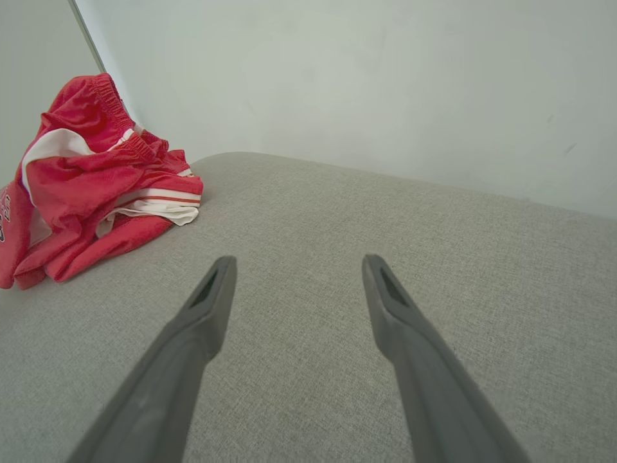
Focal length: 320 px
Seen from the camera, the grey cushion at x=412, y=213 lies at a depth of 300 millimeters.
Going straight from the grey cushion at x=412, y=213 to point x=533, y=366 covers 161 millimeters.
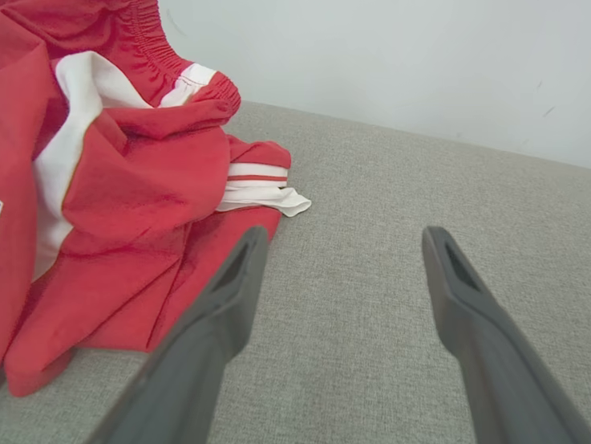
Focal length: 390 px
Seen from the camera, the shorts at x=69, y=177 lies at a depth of 180 millimeters.
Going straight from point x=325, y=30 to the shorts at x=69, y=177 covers 439 millimeters.
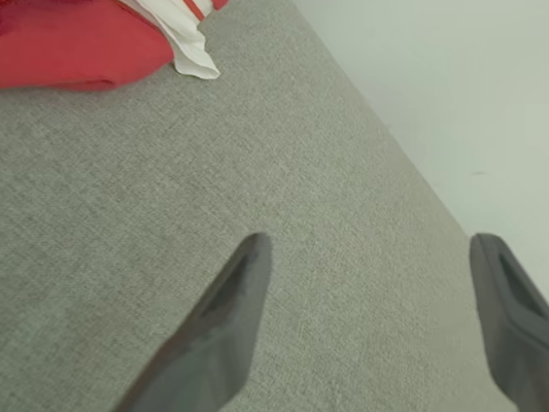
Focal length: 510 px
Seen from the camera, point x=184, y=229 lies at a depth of 202 millimeters.
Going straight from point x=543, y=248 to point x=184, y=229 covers 602 millimeters.
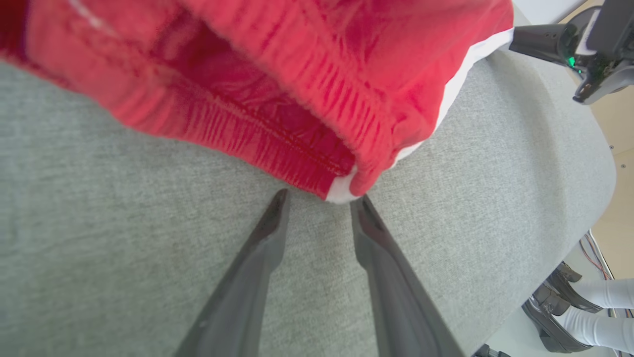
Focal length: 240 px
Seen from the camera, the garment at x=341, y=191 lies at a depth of 91 millimeters.
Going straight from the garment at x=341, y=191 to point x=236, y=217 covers 39 millimeters.
